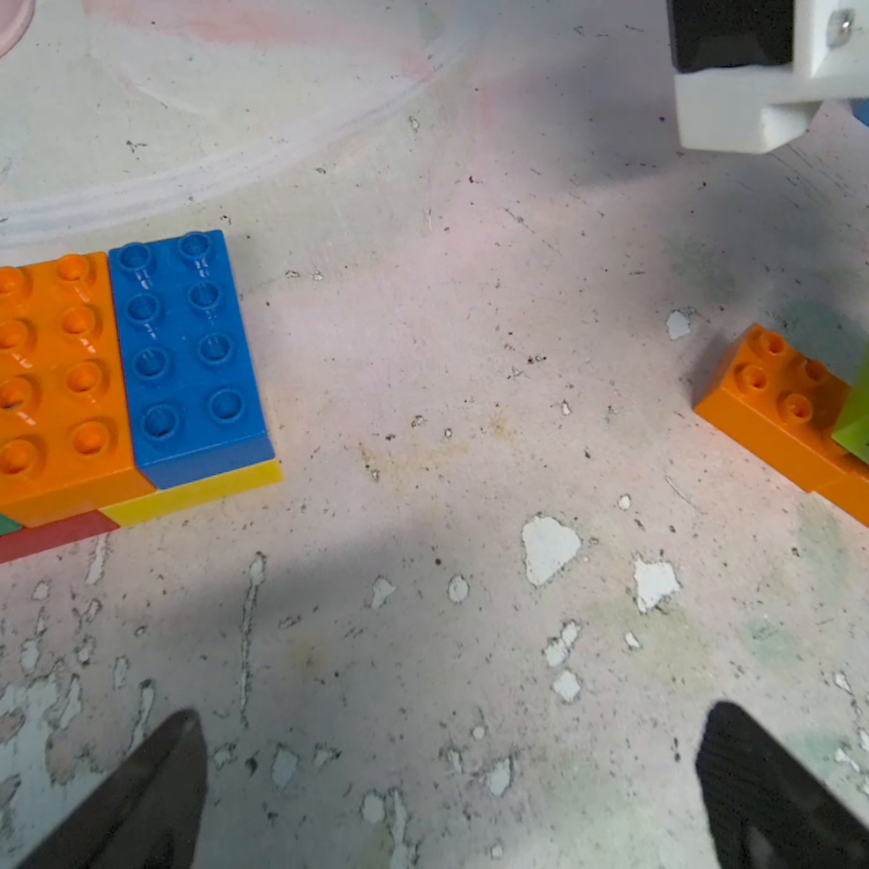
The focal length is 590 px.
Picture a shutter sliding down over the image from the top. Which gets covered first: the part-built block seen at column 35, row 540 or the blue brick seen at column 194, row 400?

The blue brick

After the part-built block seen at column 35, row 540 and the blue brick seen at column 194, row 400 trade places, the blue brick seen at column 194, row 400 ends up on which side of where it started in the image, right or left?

Left

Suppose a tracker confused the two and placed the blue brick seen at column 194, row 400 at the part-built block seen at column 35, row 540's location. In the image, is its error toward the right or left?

Left

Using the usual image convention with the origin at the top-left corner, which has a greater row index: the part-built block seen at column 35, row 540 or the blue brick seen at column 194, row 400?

The part-built block

